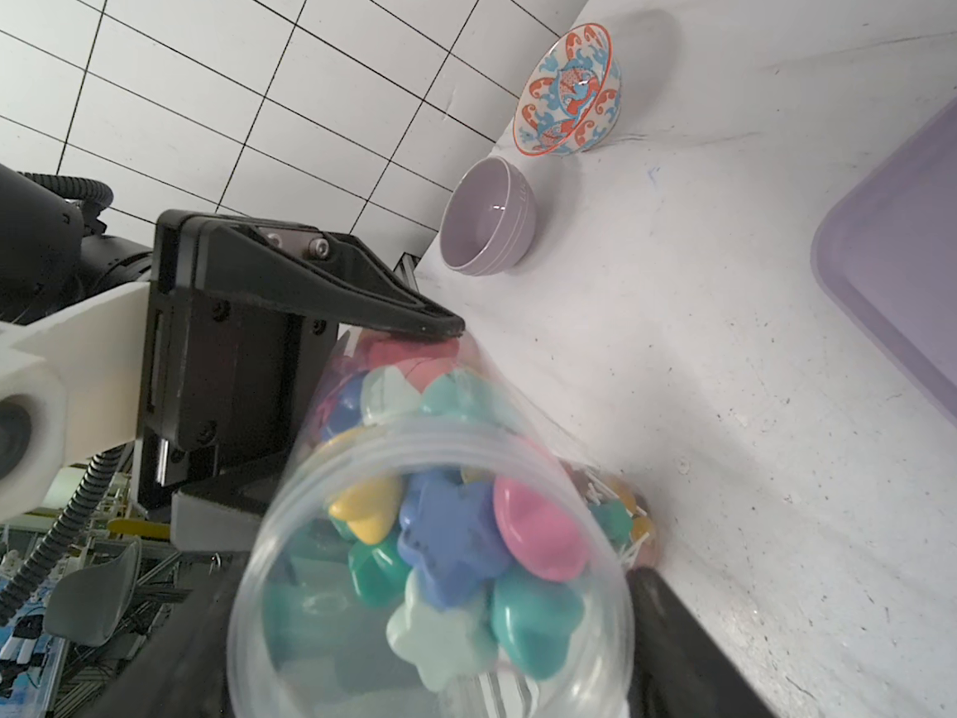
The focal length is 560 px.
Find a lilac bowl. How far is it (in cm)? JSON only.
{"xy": [508, 222], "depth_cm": 51.7}
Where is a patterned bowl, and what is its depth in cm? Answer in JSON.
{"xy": [574, 129], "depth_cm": 48.1}
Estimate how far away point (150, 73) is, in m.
0.60
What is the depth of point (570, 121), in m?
0.53
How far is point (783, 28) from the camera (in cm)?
39.7
